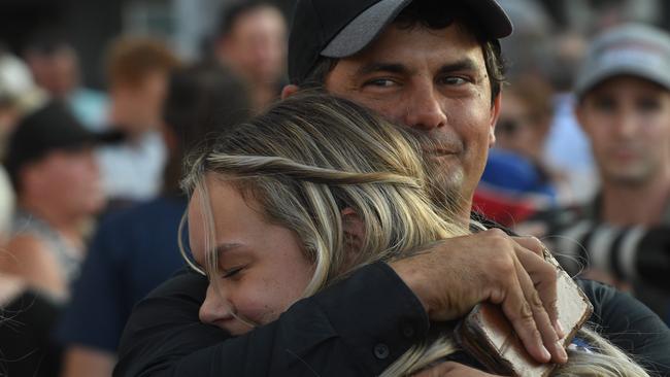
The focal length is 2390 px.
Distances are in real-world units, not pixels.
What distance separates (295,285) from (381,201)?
0.76 ft

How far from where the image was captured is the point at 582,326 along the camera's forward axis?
4602mm

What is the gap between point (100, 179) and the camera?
11906 millimetres

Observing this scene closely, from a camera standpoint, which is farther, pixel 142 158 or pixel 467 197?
pixel 142 158

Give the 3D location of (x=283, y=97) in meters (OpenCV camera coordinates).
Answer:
(-0.11, -0.21, 5.39)

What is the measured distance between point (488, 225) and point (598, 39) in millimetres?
4890

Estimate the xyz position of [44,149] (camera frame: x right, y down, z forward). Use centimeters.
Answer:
(-137, -18, 1128)

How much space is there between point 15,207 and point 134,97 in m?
3.21

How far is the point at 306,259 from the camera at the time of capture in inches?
179

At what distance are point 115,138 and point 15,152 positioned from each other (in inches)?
140

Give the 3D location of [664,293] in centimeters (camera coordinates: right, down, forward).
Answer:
(109, 35, 795)

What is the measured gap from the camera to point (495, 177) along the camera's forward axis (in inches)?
375

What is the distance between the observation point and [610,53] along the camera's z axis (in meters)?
9.80

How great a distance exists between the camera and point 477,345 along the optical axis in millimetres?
4184

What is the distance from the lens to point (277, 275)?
14.9 ft

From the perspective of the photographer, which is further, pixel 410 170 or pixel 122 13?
pixel 122 13

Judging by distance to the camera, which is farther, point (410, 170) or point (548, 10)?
point (548, 10)

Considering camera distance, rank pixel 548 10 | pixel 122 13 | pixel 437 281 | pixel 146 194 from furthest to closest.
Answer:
pixel 122 13
pixel 548 10
pixel 146 194
pixel 437 281

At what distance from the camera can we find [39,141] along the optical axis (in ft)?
37.1

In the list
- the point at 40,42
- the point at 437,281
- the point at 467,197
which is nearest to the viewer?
the point at 437,281

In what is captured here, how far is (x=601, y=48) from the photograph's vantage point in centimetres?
994

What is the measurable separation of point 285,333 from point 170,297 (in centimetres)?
94

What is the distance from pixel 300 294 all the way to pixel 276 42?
9532mm
